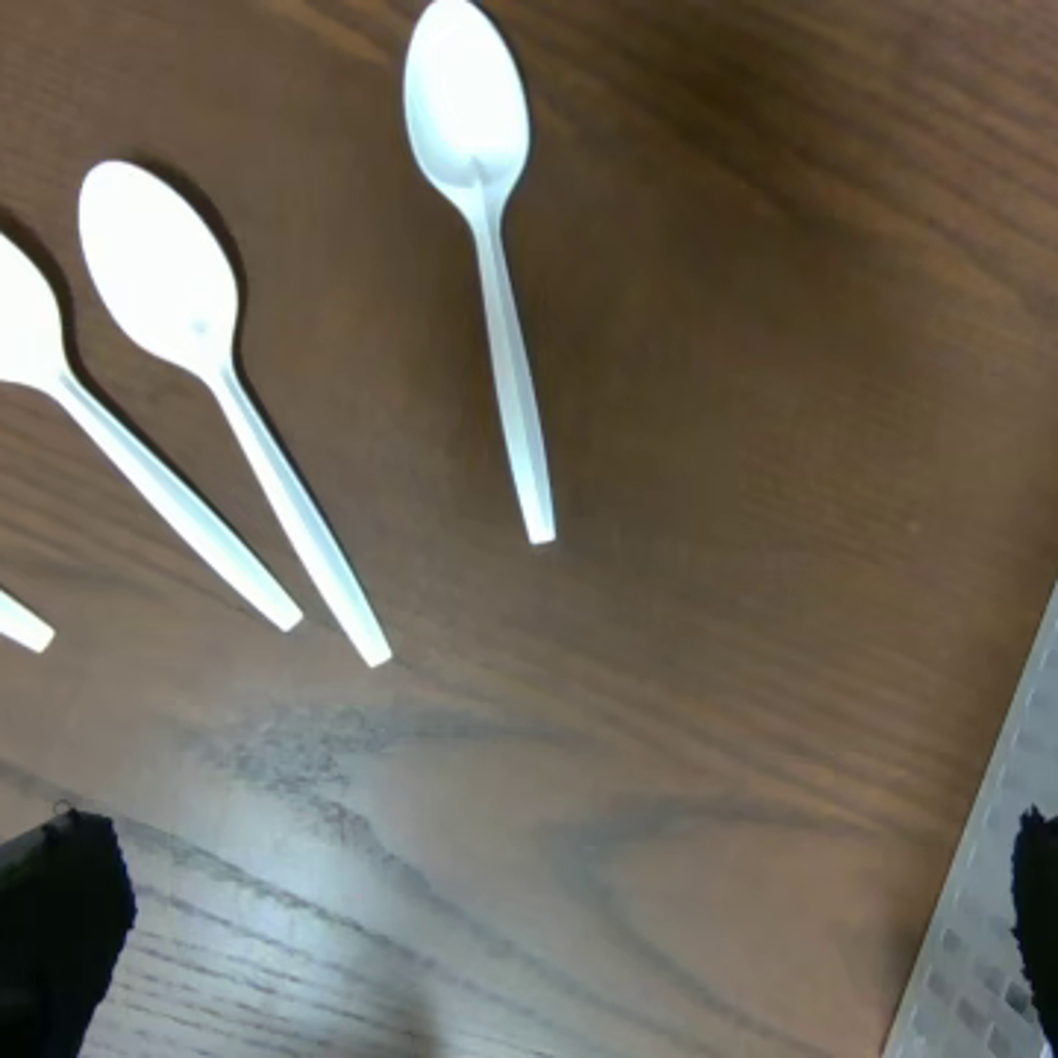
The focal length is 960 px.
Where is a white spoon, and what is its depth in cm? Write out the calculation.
Location: (151, 248)
Opposite edges: (99, 165), (382, 660)
Apparent size = √((382 − 99)² + (660 − 165)²) = 570 px
Real size ≈ 17.1 cm
Distance from the camera = focal length × real size ÷ apparent size = 960 × 17.1 ÷ 570 = 28.8 cm
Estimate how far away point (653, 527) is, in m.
0.307
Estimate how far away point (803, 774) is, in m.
0.310
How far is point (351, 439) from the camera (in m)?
0.298
